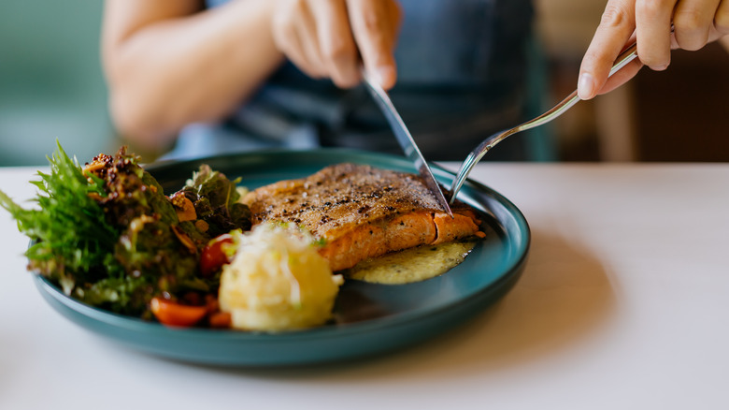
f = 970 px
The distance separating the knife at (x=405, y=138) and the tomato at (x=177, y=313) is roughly 23.7 cm.
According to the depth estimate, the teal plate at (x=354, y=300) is 48.1 cm from the camera.
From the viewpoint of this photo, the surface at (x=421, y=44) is 84.4 cm away.
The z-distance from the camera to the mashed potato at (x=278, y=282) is 43.6 cm.
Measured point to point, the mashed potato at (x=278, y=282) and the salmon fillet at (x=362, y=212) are 11.9 cm apart.
